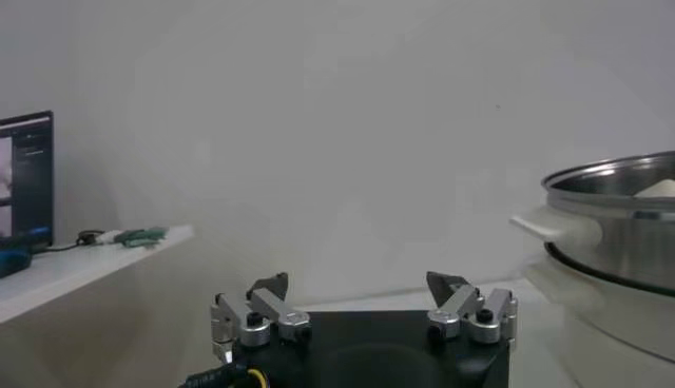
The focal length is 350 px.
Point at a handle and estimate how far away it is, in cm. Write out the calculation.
Location: (556, 227)
Edge pixels: (516, 215), (600, 239)
Size in pixels = √((600 − 516)² + (239 − 215)²) = 87 px
Real size ≈ 8.3 cm
Depth = focal length × real size / size in pixels = 350 × 8.3 / 87 = 33.4 cm
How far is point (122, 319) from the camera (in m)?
0.802
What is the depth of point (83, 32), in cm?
71.1
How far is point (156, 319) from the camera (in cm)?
79.0
